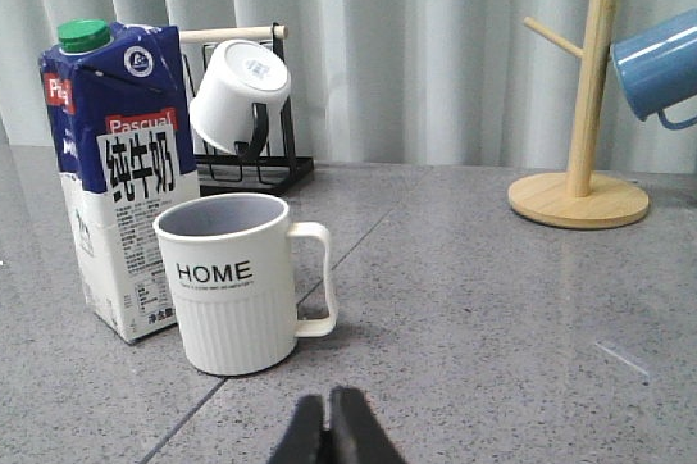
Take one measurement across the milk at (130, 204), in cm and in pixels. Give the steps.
True size ≈ 19.5 cm
Edges: (107, 41), (149, 335)
Size in pixels = sqrt((149 - 107)^2 + (335 - 41)^2) = 297 px
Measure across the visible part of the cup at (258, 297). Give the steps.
True size ≈ 11.5 cm
Edges: (232, 193), (275, 364)
Size in pixels = sqrt((275 - 232)^2 + (364 - 193)^2) = 176 px
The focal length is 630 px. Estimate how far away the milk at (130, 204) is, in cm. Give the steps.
Distance = focal length * true size / size in pixels = 630 * 19.5 / 297 = 41.4 cm
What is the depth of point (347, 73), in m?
0.759
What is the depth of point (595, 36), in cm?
54.5
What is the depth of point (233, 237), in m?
0.355
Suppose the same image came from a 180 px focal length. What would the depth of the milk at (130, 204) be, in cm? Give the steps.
Distance = focal length * true size / size in pixels = 180 * 19.5 / 297 = 11.8 cm
